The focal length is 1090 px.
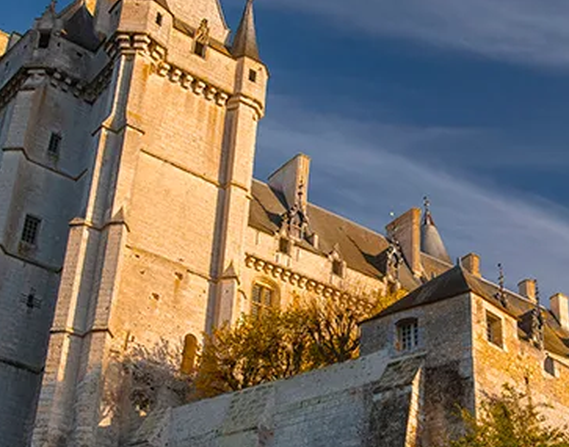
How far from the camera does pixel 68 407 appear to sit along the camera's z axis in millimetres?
24687

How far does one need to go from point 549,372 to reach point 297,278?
475 inches

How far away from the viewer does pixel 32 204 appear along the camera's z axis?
1186 inches

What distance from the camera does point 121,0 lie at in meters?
31.8

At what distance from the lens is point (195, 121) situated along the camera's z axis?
31.5 m

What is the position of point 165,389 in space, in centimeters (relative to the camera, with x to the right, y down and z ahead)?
(-290, 404, 2618)

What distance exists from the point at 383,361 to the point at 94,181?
426 inches

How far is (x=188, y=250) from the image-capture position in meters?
29.1

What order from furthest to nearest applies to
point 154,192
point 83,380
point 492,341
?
point 154,192 → point 83,380 → point 492,341

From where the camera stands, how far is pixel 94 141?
98.1ft

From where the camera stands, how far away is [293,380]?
22234mm

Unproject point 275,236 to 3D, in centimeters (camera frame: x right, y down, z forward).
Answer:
(-29, 39, 3324)

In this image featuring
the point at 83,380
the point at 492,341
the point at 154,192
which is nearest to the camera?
the point at 492,341

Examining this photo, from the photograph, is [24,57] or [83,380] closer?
[83,380]

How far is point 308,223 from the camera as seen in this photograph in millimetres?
36065

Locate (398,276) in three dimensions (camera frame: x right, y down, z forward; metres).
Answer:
(3.91, 1.83, 37.27)

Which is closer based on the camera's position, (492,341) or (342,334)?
(492,341)

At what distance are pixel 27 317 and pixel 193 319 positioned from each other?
4427mm

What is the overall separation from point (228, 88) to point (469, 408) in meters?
15.6

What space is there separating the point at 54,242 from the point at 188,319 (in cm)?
480

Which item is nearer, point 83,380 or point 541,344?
point 83,380

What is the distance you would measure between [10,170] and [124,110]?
12.0ft

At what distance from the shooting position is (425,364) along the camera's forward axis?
20661 millimetres
